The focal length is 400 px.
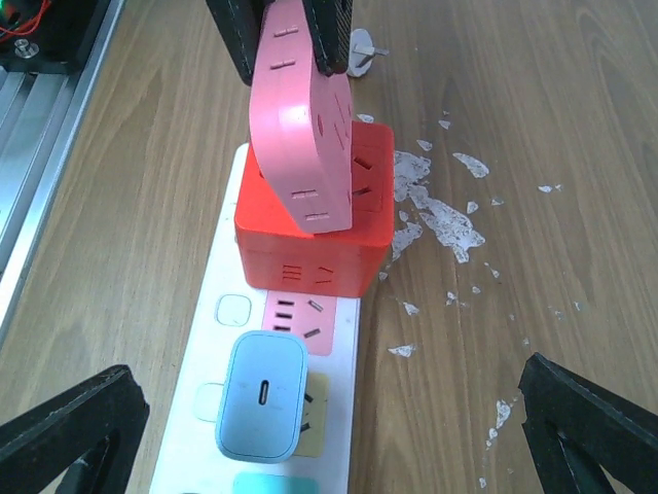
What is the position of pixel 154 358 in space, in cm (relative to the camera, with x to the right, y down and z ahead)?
(-9.1, 5.7, 20.7)

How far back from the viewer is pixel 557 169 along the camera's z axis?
28.4 centimetres

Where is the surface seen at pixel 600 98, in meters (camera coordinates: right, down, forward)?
(0.219, -0.122, 0.322)

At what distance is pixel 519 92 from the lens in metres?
0.318

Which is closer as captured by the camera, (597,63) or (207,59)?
(207,59)

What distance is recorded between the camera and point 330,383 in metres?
0.178

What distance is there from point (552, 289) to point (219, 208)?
8.24 inches

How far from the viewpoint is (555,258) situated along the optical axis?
25.1 cm

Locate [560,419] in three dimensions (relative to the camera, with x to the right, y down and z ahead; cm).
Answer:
(4.6, 3.4, 7.9)

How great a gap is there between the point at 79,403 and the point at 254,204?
0.089m

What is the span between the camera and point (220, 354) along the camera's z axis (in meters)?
0.181

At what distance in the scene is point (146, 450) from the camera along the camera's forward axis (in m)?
0.188

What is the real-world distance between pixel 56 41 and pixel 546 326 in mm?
385

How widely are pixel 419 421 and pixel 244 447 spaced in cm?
10.7

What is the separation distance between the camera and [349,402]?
0.176 m

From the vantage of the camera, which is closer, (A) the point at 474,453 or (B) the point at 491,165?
(A) the point at 474,453

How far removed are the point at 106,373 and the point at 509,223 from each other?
245mm

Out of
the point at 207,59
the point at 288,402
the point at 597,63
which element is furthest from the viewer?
the point at 597,63

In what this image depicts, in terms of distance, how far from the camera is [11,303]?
0.214m

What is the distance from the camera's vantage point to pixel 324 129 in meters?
0.108

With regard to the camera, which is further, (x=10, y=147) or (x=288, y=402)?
(x=10, y=147)

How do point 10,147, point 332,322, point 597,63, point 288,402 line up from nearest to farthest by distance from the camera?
point 288,402 → point 332,322 → point 10,147 → point 597,63

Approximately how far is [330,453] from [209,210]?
15.5cm
